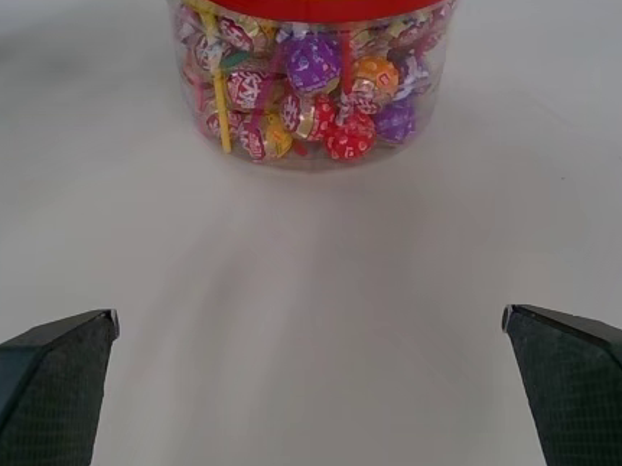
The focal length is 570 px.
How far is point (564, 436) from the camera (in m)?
0.082
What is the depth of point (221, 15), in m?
0.233
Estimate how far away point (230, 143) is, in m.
0.284
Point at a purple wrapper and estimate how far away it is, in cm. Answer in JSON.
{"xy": [313, 55], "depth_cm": 23.6}
